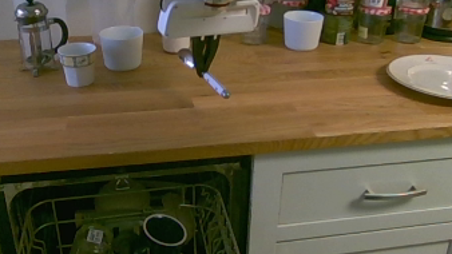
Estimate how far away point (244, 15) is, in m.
1.023
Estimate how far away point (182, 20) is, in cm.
97.3
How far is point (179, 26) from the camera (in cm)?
97.7
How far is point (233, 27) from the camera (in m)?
1.027
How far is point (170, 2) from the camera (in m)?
0.951
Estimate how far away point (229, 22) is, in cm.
101.7
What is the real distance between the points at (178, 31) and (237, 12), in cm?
12.3
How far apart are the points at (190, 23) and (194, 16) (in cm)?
1.4
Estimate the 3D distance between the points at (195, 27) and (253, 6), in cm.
11.9
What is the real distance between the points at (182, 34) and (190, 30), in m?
0.017
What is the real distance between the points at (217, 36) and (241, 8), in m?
0.070
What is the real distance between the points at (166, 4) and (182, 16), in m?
0.037
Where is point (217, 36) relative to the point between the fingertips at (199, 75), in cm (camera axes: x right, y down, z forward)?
3.2, -7.3, -4.9
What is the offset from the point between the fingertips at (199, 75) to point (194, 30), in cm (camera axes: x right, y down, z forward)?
-1.2, -8.1, -8.7
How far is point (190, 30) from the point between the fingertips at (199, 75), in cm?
12.3
